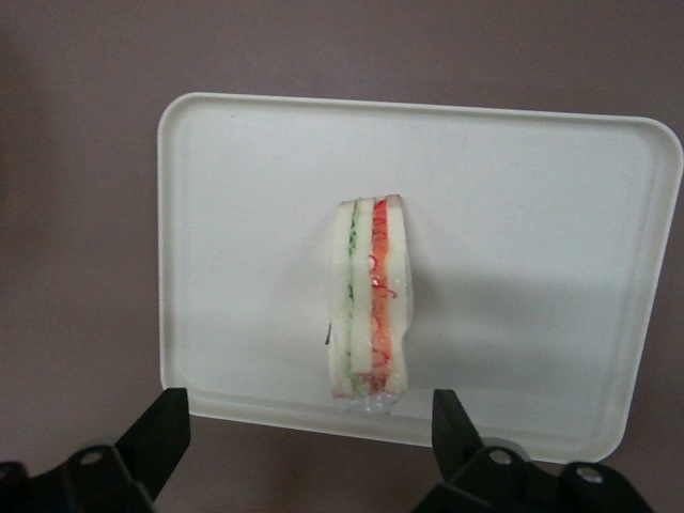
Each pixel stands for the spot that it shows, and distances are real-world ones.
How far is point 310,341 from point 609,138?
27.1 centimetres

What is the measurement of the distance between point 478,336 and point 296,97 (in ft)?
0.762

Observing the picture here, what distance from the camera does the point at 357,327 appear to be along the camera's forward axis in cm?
25.1

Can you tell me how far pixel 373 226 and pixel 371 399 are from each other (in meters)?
0.118

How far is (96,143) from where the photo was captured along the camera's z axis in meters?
0.338

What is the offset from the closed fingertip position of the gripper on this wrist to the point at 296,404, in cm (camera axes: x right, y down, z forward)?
(-3.0, 7.1, 19.4)

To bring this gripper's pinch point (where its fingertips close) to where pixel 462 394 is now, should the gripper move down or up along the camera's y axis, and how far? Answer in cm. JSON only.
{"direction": "down", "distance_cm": 5.6}

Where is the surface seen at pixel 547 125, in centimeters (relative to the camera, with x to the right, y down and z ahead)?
(14.5, -9.8, 29.6)

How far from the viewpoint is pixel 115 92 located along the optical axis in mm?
328

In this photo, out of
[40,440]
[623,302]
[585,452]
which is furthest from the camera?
[40,440]

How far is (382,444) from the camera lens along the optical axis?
0.356 metres

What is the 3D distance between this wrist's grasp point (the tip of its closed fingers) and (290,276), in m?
0.182

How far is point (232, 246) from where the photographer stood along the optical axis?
1.111 feet

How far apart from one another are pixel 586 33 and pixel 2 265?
0.504m

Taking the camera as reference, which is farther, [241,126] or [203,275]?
[203,275]

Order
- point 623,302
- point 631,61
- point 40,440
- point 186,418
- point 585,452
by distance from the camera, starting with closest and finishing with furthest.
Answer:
1. point 186,418
2. point 631,61
3. point 623,302
4. point 585,452
5. point 40,440

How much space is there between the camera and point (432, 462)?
35.4cm

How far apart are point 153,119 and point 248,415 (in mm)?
259

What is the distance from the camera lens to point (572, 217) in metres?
0.305

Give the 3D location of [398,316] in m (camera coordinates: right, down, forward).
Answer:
(0.032, 0.033, 0.253)

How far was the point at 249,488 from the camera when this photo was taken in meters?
0.380

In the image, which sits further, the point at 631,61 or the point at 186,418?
the point at 631,61

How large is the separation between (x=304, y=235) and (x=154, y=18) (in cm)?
20.1

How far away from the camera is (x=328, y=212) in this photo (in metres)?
0.325

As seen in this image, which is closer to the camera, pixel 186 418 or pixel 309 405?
pixel 186 418

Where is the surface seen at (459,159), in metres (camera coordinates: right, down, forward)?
(0.085, -0.076, 0.307)

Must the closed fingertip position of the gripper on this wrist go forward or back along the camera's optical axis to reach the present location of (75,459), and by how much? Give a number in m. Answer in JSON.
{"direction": "back", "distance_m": 0.061}
